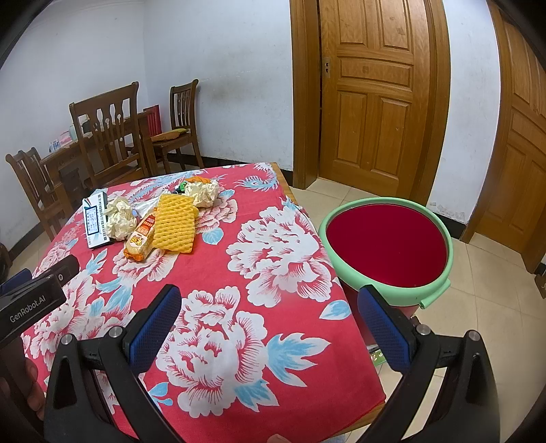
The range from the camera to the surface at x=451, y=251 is twenty-five centimetres.
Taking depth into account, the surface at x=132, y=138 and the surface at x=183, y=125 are eighty-seven centimetres apart.
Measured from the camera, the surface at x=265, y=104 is one hundred thirty-six centimetres away.
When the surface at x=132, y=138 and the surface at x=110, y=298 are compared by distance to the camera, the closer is the surface at x=110, y=298.
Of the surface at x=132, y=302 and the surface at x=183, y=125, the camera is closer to the surface at x=132, y=302.
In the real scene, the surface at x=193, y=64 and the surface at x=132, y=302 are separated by two hundred ten centimetres, point to point.
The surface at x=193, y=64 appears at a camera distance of one hundred forty-three centimetres.
